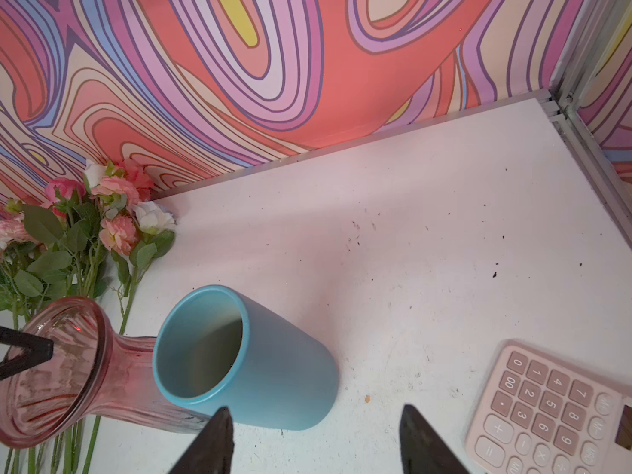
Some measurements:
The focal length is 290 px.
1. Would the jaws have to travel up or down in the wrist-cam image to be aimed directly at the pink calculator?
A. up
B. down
B.
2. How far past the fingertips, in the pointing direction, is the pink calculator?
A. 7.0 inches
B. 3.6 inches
B.
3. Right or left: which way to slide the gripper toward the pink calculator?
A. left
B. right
B.
